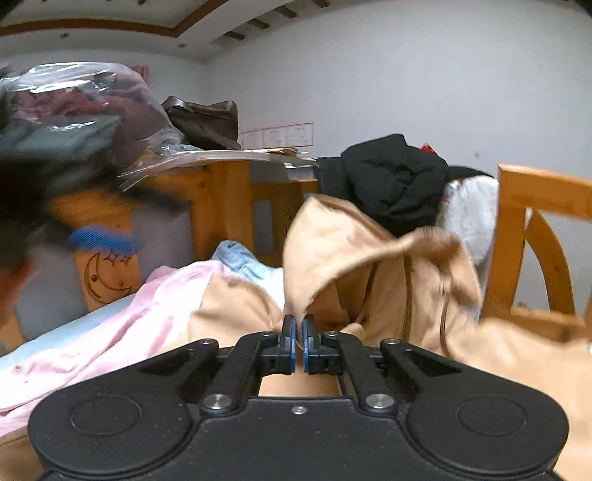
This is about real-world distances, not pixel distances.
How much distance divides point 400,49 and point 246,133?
1746 mm

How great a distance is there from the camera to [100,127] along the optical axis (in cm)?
31.0

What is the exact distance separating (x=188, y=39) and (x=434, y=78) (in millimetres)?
2505

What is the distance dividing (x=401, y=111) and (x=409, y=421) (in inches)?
85.47

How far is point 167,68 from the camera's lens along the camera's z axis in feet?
7.826

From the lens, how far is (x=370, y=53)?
1.725m

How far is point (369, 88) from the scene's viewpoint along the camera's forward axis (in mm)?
1840

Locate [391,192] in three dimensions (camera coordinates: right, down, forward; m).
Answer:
(0.229, -0.160, 0.655)

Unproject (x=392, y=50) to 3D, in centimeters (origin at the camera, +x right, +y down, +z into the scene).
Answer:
(71.5, -160.2, 162.3)

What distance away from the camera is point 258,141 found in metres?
2.616

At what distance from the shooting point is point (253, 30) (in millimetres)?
2224

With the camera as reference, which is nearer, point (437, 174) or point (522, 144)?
point (437, 174)

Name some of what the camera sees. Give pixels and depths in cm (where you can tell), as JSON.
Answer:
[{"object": "brown handbag", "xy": [207, 122], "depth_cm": 54.9}, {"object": "tan garment", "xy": [333, 244]}, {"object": "wooden bed rail", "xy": [537, 204]}, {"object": "wooden desk", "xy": [222, 192], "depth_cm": 59.2}, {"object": "pink garment", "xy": [148, 311], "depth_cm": 33.7}]

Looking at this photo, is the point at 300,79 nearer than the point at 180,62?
Yes

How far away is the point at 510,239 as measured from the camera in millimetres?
317

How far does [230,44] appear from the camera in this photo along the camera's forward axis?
2458 mm

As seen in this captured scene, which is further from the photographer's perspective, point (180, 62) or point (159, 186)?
point (180, 62)

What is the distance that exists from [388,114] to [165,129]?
1.859 metres
